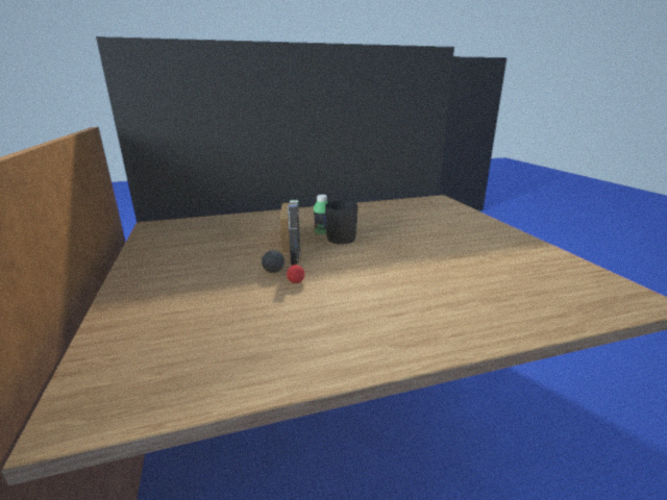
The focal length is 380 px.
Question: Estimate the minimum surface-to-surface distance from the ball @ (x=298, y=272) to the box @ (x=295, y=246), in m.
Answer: 0.084

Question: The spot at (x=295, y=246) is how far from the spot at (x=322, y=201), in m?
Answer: 0.243

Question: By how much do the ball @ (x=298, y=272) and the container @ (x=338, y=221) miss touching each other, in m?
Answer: 0.232

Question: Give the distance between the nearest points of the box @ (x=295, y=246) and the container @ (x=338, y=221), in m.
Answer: 0.108

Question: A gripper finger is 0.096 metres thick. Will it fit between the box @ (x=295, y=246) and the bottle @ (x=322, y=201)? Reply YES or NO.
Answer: YES

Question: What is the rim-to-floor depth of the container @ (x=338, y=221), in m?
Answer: 0.103

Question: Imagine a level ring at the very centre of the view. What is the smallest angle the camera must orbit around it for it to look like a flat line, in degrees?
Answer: 23

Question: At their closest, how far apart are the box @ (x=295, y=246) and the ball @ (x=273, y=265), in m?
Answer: 0.033

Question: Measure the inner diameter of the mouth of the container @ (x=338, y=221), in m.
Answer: 0.093

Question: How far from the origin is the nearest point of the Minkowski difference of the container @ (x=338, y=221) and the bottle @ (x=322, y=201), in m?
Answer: 0.017

